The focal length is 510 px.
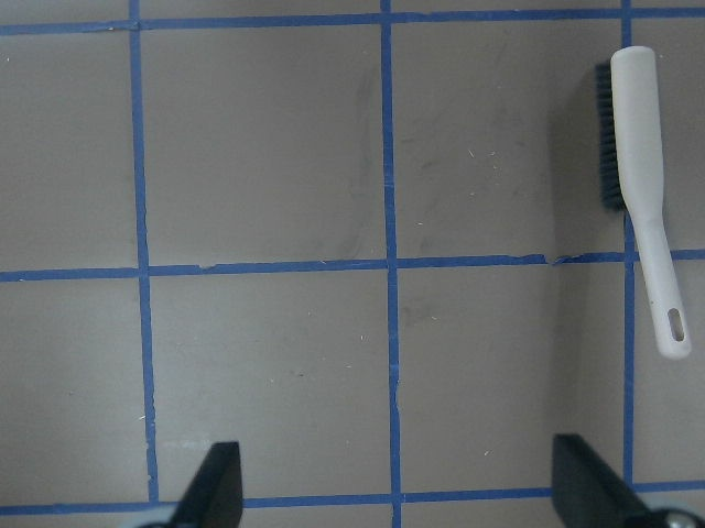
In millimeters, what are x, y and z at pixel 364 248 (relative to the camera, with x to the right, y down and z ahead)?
(10, -17, 505)

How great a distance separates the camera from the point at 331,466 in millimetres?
518

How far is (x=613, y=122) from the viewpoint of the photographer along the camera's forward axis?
500mm

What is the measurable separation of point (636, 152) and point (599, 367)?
214 millimetres

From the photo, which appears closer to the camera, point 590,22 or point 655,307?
point 655,307

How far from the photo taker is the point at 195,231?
501 millimetres

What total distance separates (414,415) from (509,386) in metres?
0.100

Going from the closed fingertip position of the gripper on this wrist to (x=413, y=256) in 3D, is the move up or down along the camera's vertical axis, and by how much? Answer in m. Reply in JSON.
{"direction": "up", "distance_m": 0.067}

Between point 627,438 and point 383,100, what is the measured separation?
420mm

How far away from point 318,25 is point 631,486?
560 mm

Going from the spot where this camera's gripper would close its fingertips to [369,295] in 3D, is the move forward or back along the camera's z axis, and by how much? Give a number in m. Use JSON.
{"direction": "forward", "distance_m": 0.347}

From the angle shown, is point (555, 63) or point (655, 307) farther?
point (555, 63)

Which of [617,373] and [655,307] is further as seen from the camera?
[617,373]

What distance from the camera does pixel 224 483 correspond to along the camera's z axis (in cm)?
12.8

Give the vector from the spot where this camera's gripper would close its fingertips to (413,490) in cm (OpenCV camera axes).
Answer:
(4.9, 17.1, 36.0)

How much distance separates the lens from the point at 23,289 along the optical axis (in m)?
0.502

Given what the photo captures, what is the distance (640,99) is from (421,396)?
0.341 m

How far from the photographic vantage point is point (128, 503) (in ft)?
1.696

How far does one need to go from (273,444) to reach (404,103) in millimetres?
363

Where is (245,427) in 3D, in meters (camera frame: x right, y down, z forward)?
(-0.109, 0.163, 0.514)

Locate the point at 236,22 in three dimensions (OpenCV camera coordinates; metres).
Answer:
(-0.113, -0.233, 0.489)

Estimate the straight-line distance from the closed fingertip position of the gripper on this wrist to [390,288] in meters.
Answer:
0.350

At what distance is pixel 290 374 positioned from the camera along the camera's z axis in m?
0.511

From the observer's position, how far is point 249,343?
509mm

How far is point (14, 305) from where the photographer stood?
50.3cm
